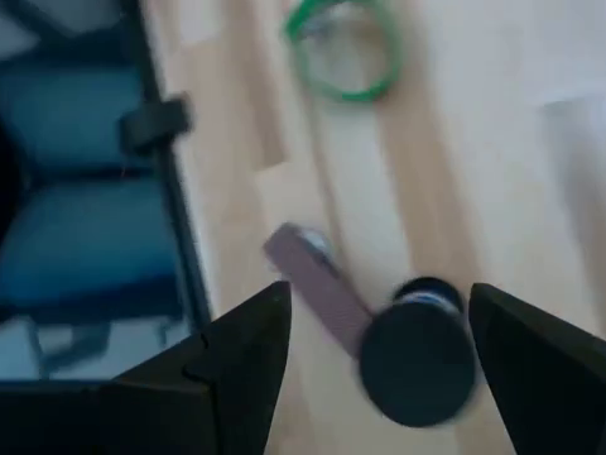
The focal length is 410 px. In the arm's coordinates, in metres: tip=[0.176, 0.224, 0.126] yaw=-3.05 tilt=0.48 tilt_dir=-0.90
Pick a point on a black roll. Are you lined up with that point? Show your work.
Black roll: pixel (418, 360)
Where the gripper would land: (425, 268)
Error right in the picture ≈ 0.006 m
Error up in the picture ≈ -0.027 m
Picture right, in the arm's axes = (cos(yaw), sin(yaw)) = (cos(-3.05), sin(-3.05)) = (-0.996, -0.091)
Picture up, in the arm's axes = (-sin(yaw), cos(yaw)) = (0.091, -0.996)
Move = error right · picture right + error up · picture up = 0.006 · (-0.996, -0.091) + (-0.027) · (0.091, -0.996) = (-0.008, 0.026) m
Goal = tip + move = (0.176, 0.224) + (-0.008, 0.026) = (0.168, 0.250) m
Length of the move = √((-0.008)² + 0.026²) = 0.027 m
Lined up (within 0.02 m)? 0.027 ≥ 0.02, so no
